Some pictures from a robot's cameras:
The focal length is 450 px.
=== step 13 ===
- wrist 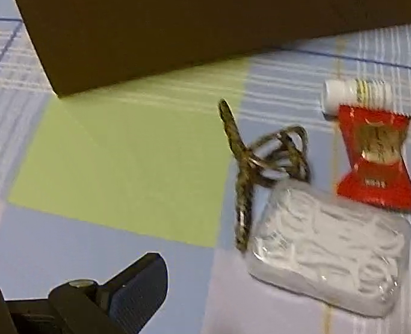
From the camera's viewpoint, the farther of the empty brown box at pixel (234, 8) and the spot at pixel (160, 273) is the empty brown box at pixel (234, 8).
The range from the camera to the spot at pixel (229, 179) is two hundred eighty-eight millimetres.
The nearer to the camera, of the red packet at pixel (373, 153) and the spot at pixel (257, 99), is the red packet at pixel (373, 153).
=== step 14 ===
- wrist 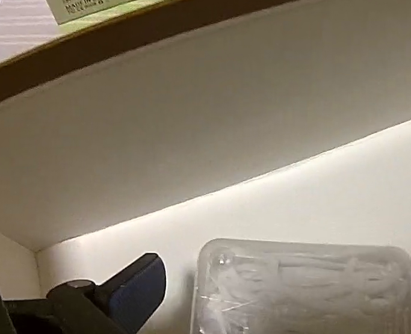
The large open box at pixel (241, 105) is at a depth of one hundred fifty-seven millimetres.
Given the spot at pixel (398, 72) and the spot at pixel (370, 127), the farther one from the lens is the spot at pixel (370, 127).
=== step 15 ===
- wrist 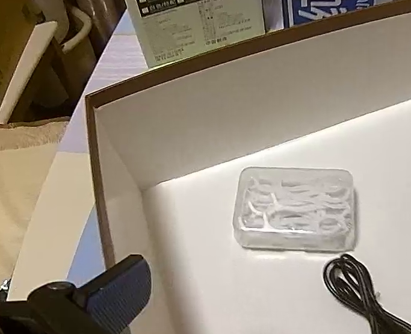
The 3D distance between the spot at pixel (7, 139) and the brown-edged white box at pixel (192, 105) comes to six hundred eighty-five millimetres.
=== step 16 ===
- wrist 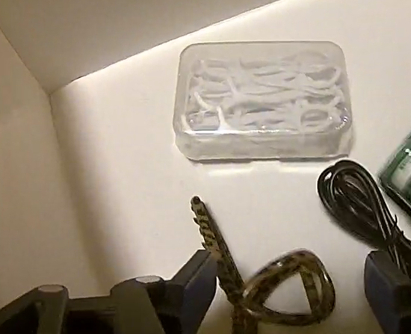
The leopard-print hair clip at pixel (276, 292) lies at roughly two hundred one millimetres from the camera.
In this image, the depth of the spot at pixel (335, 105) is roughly two hundred nine millimetres.
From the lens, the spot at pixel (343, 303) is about one hundred ninety-four millimetres away.
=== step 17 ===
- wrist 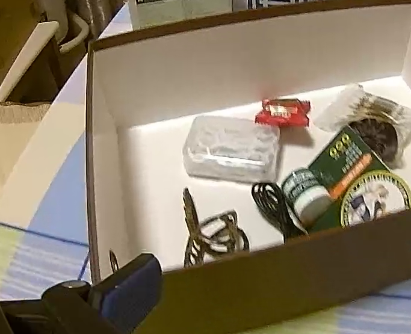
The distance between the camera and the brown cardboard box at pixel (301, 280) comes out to two hundred seventy-five millimetres.
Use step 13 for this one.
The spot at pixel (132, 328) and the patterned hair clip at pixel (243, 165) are one hundred seventy-four millimetres apart.
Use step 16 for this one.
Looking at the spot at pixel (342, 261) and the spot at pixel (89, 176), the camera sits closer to the spot at pixel (342, 261).
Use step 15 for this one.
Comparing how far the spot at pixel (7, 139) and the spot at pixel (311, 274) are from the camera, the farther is the spot at pixel (7, 139).
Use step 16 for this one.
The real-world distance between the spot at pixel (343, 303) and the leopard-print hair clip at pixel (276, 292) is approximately thirty-two millimetres.
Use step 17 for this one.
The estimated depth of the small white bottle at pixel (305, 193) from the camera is three hundred fifty-one millimetres.
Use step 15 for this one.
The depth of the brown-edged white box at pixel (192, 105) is three hundred seventeen millimetres.
